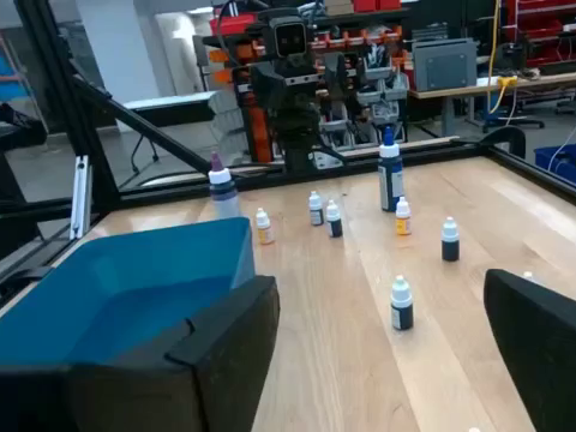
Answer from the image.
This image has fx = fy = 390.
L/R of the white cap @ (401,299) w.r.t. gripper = Right
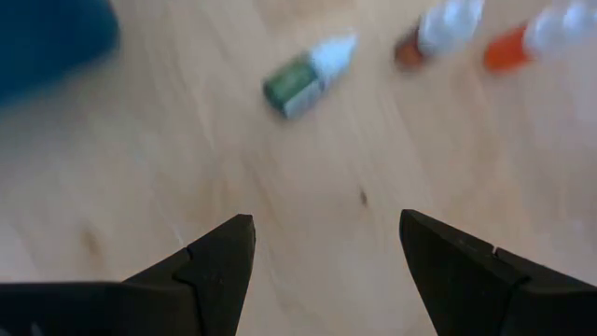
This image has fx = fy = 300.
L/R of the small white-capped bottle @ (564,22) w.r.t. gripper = Right
